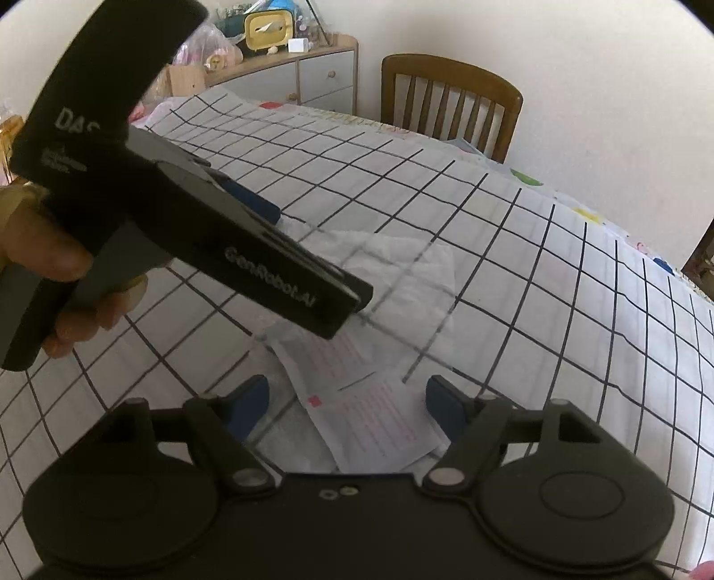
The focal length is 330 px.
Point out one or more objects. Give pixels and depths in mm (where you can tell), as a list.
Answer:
- checked tablecloth (558,286): 210 mm
- see-through plastic bag (379,312)

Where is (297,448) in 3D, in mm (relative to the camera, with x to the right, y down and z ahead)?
(-24, 67, 143)

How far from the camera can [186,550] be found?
35mm

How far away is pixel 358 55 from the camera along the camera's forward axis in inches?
34.96

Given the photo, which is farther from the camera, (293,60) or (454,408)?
(293,60)

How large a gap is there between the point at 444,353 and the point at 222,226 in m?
0.13

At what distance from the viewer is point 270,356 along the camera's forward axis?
0.17 metres

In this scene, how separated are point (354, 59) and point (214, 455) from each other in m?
1.17

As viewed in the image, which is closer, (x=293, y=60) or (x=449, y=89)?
(x=293, y=60)

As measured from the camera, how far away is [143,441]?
61 millimetres

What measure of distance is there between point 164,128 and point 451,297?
0.48m

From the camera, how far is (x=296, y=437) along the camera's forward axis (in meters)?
0.15

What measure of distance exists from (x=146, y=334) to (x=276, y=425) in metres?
0.10

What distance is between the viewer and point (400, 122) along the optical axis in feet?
3.13

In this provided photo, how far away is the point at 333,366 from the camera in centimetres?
16.7

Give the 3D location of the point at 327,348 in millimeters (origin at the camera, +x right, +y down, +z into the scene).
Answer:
(-11, 23, 173)

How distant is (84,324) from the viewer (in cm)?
10.5

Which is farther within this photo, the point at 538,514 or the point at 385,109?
the point at 385,109
